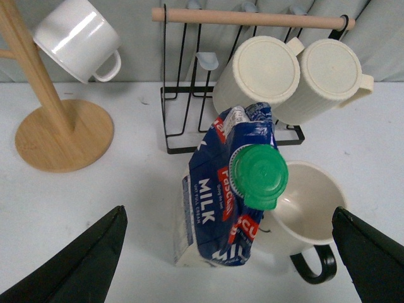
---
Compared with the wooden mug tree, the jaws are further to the right in the image.
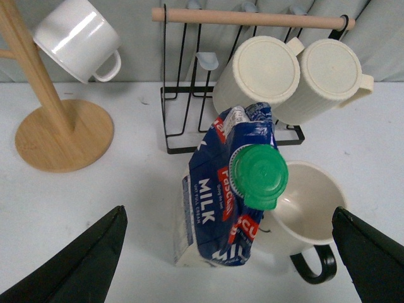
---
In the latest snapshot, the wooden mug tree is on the left.
